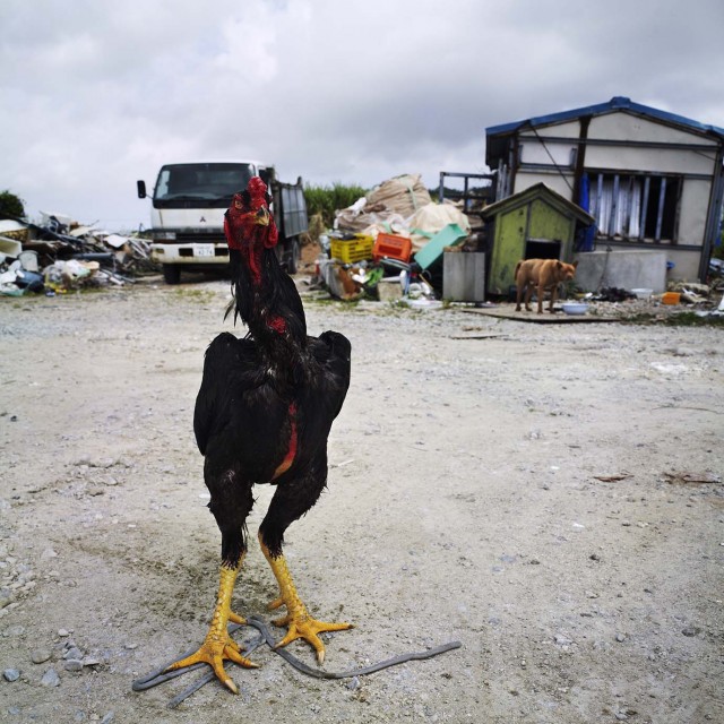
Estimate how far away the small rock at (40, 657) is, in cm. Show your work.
Opposite edges: (31, 656), (52, 656)
Actual span ≈ 8.8 cm
Span in the image = 52 − 31 = 21 px
Focal length ≈ 580 px
Depth = focal length × actual span / span in the image = 580 × 8.8 / 21 = 243.0 cm
